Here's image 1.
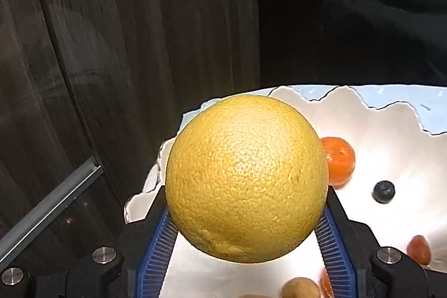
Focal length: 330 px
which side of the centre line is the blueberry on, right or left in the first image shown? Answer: right
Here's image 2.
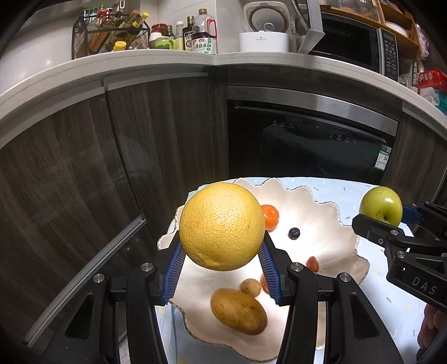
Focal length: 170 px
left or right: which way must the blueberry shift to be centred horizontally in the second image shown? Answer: left
